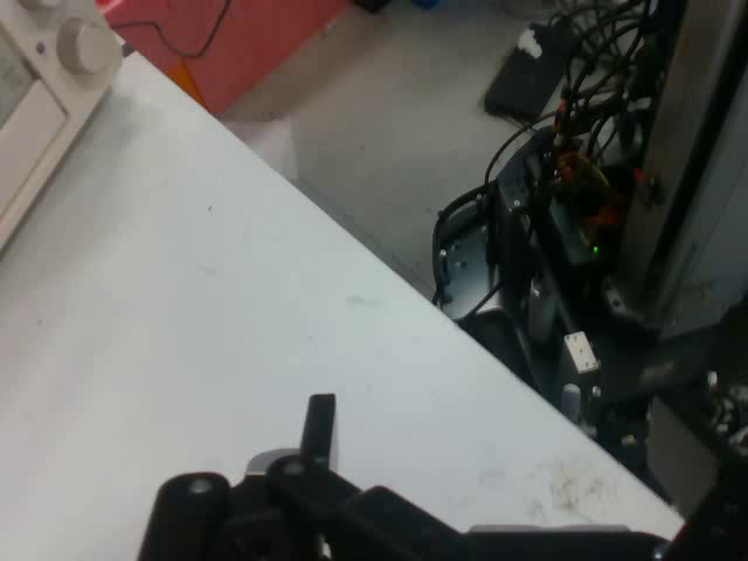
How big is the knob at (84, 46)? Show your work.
Actual size ~ 4.6 cm
Edge pixels: (57, 46), (117, 46)
Size in pixels = 117 - 57 = 60 px
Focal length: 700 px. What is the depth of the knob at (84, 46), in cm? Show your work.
Distance = focal length * actual size / size in pixels = 700 * 4.6 / 60 = 53.7 cm
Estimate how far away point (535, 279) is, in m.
0.731
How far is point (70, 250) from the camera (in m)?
0.533
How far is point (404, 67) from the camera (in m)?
1.254
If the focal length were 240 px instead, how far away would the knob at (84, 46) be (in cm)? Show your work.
Distance = focal length * actual size / size in pixels = 240 * 4.6 / 60 = 18.4 cm
